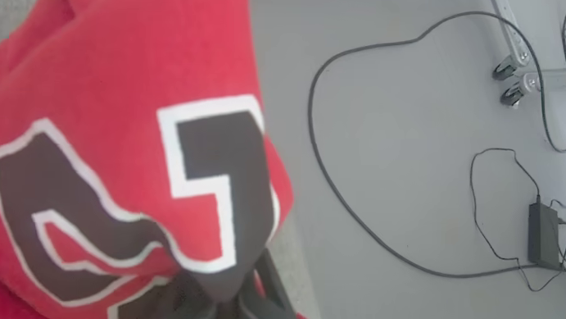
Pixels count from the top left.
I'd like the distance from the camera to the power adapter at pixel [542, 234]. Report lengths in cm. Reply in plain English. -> In this image, the depth of the power adapter at pixel [542, 234] is roughly 84.5 cm.
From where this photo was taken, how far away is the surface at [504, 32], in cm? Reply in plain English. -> Along the camera's viewing axis, the surface at [504, 32] is 100.3 cm out.
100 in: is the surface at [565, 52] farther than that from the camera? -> No
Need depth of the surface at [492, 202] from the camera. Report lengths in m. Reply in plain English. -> Seen from the camera, the surface at [492, 202] lies at a depth of 0.823 m.
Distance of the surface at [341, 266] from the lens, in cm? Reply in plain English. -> The surface at [341, 266] is at a depth of 63.5 cm.
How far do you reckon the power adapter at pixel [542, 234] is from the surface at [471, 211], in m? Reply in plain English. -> The segment joining the power adapter at pixel [542, 234] and the surface at [471, 211] has a length of 0.169 m.
